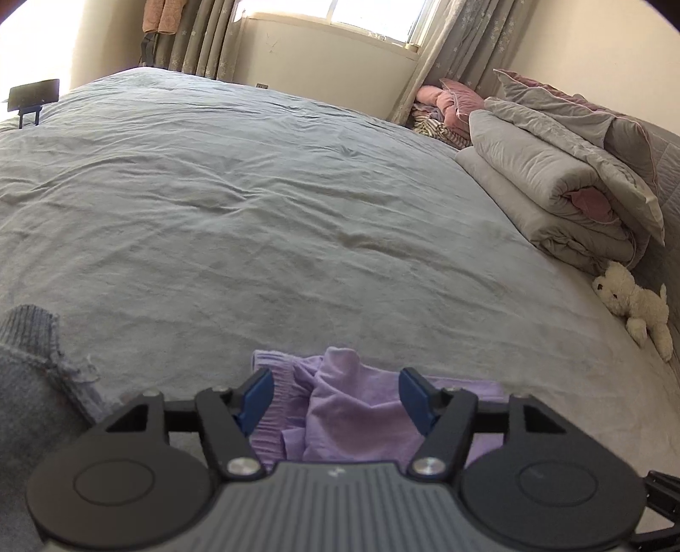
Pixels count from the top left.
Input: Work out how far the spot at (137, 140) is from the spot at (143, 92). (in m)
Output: It comes to 0.545 m.
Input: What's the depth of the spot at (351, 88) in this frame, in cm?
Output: Maybe 192.7 cm.
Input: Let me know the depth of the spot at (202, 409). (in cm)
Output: I'd estimate 8.4 cm.
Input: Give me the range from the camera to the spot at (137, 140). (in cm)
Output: Estimated at 43.3 cm.
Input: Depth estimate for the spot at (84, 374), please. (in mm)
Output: Somewhere near 158 mm.
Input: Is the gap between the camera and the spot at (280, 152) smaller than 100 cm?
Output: Yes
